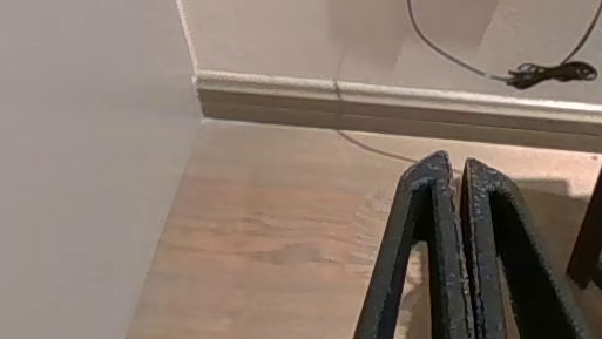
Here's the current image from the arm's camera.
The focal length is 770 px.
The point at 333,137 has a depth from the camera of 1208 mm.
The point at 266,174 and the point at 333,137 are 125 mm apart.
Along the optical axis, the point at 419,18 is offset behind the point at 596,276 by 160 mm.
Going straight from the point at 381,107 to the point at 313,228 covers 232 mm.
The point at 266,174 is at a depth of 1165 mm.
